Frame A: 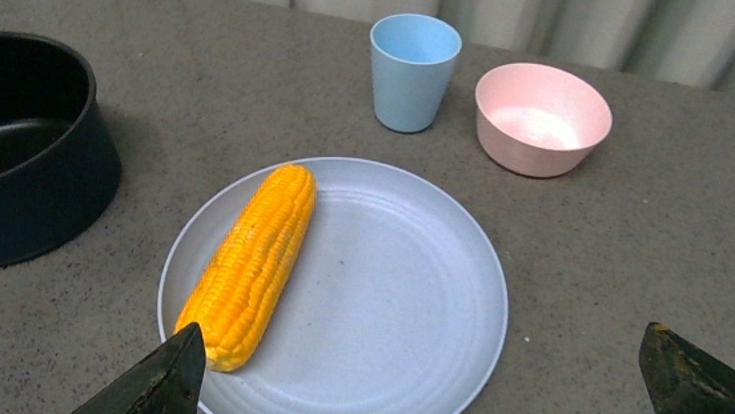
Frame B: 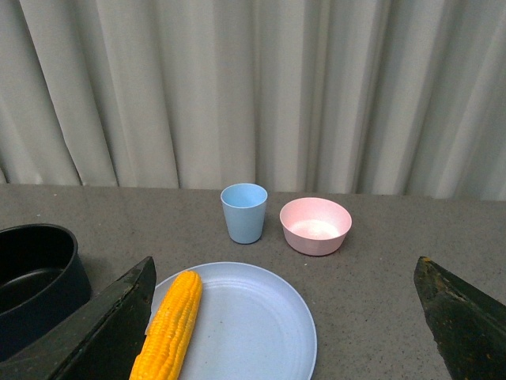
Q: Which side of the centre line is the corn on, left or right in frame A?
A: left
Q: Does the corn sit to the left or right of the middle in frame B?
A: left
